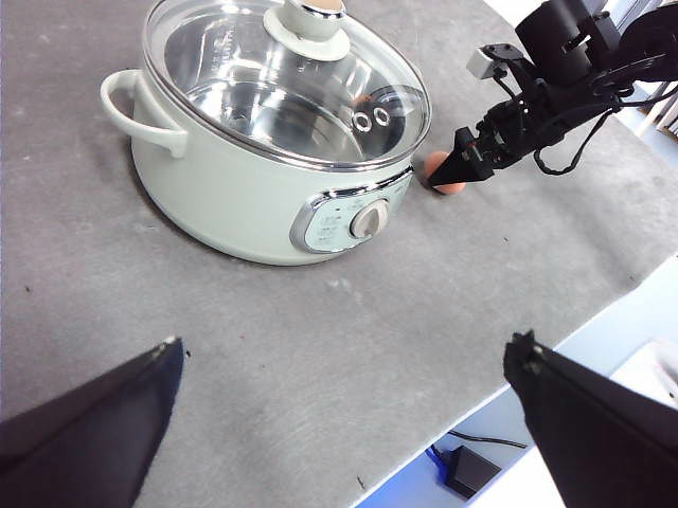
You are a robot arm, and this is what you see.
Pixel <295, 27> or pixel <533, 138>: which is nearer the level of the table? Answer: Pixel <533, 138>
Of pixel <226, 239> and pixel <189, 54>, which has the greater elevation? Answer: Pixel <189, 54>
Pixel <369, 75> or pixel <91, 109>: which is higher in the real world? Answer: Pixel <369, 75>
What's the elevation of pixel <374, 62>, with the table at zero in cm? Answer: 13.0 cm
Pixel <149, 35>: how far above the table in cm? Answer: 13.8 cm
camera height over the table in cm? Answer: 35.3 cm
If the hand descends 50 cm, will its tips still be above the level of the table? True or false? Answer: False
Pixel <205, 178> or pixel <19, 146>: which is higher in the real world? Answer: Pixel <205, 178>
